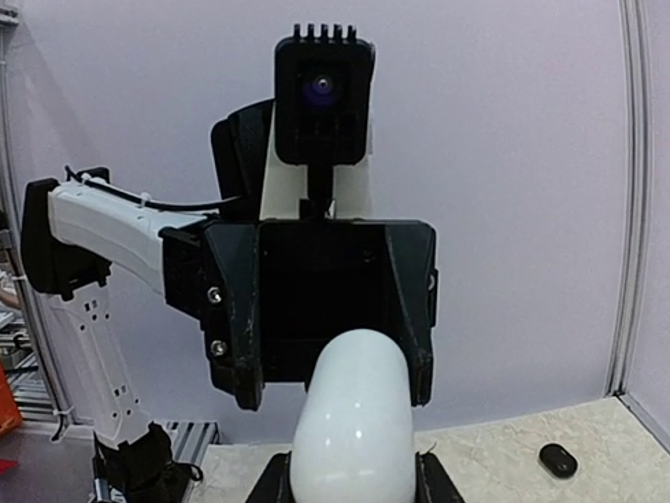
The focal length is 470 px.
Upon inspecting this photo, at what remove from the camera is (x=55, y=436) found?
0.705 meters

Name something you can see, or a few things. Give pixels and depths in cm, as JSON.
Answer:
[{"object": "white charging case", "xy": [352, 442], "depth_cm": 7.8}]

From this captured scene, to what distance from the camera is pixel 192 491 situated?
59.8 cm

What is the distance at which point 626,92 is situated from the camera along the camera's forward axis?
61.3 centimetres

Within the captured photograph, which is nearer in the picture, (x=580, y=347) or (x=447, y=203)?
(x=447, y=203)

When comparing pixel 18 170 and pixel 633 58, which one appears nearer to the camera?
pixel 633 58

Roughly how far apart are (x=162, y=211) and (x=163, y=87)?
0.351 m

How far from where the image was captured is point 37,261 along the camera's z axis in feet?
1.336

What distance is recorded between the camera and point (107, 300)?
1.561 ft

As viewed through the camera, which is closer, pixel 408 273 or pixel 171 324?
pixel 408 273

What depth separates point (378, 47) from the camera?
23.81 inches

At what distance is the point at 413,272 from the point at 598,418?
0.691 m

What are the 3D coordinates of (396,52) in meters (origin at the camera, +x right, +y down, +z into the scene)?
(0.085, -0.276, 0.606)

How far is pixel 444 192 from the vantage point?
0.658 metres

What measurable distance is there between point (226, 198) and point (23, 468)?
0.687 m

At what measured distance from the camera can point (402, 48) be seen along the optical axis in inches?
23.82

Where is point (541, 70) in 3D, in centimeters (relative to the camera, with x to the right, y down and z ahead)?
(30.5, -26.6, 60.9)

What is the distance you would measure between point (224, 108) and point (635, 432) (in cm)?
79.6
